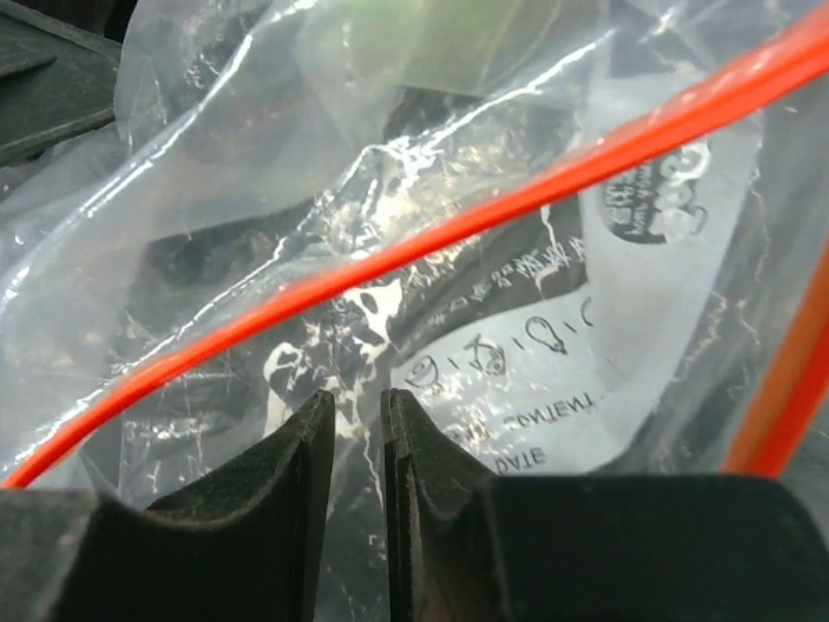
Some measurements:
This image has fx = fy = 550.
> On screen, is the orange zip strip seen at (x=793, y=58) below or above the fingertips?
Above.
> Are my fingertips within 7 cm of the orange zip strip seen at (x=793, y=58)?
No.
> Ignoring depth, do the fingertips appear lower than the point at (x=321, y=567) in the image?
No.
